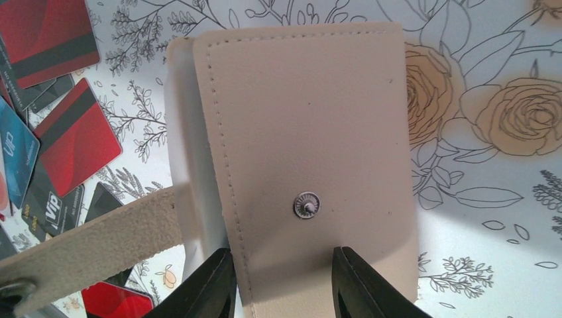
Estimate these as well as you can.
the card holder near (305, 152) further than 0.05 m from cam yes
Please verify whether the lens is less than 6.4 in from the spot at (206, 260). yes
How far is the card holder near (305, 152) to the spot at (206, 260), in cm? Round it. roughly 4 cm
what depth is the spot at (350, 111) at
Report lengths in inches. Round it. roughly 3 in
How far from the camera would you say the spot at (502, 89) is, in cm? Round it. roughly 10 cm
